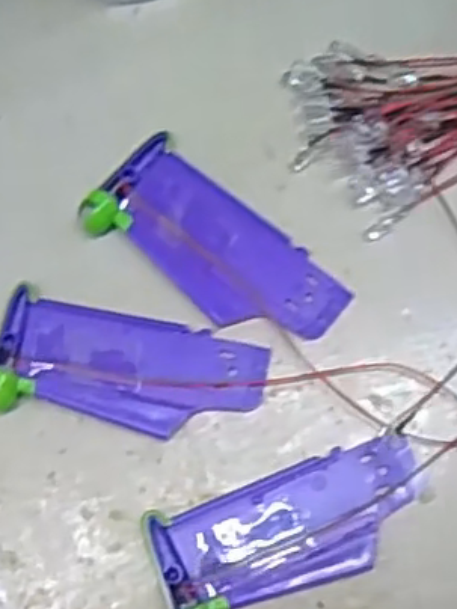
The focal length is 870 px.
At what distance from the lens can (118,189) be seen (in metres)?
0.307

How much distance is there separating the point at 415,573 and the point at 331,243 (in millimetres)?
113

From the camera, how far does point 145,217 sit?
0.305 meters

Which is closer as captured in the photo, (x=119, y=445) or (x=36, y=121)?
(x=119, y=445)

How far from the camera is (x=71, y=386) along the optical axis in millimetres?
288

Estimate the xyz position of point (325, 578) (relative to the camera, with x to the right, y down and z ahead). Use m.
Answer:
(0.031, 0.087, 0.273)

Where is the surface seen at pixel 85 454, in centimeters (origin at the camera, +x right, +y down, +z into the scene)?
(-4.8, 5.0, 28.7)

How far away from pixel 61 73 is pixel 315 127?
9.5cm

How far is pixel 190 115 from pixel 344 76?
2.18 inches

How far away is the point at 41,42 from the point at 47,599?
0.200 m

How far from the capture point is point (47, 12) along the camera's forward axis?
1.092ft

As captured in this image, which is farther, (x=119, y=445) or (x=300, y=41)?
(x=300, y=41)

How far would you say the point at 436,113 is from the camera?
313 mm

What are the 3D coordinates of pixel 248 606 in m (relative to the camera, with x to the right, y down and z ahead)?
(0.006, 0.096, 0.271)

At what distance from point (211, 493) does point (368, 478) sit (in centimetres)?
5.1

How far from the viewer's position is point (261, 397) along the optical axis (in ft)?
0.961

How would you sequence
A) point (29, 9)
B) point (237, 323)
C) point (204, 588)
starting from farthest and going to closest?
point (29, 9) → point (237, 323) → point (204, 588)

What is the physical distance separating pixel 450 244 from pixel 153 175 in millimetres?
104

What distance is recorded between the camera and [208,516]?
277mm

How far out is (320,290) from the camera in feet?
0.991

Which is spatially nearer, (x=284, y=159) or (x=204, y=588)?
(x=204, y=588)

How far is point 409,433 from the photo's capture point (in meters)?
0.289

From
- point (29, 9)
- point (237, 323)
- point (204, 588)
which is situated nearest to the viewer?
point (204, 588)
